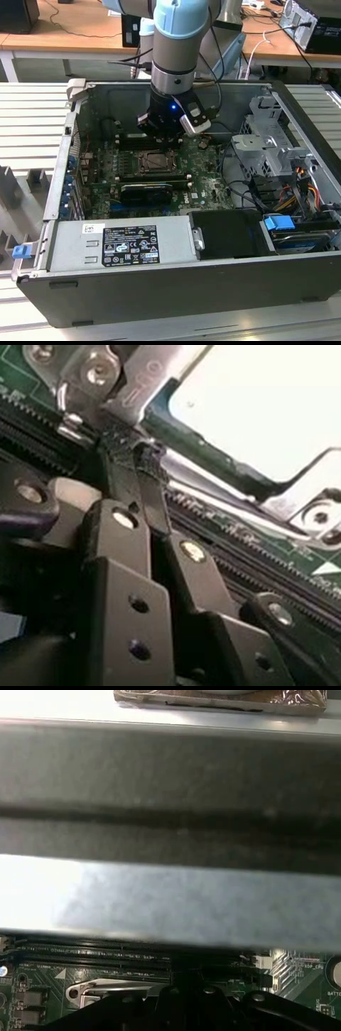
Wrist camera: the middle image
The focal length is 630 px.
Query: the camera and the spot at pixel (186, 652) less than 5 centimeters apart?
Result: No
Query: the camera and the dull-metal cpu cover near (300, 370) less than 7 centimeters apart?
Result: No
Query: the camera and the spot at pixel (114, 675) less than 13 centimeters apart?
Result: Yes
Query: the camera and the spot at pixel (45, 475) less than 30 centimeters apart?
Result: Yes
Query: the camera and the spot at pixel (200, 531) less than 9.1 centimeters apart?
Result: No
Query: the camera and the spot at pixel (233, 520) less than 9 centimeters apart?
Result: No
